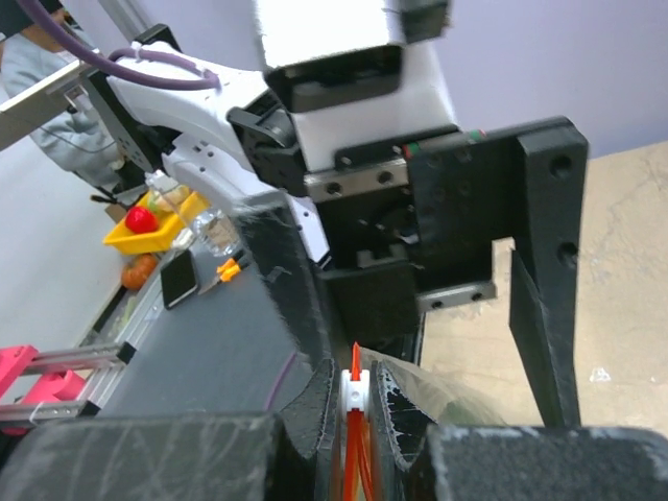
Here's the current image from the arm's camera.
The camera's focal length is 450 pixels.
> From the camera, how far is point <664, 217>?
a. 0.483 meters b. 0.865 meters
a
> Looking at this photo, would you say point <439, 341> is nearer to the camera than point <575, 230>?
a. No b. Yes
a
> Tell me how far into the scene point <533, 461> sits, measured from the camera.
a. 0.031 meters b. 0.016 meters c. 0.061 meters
a
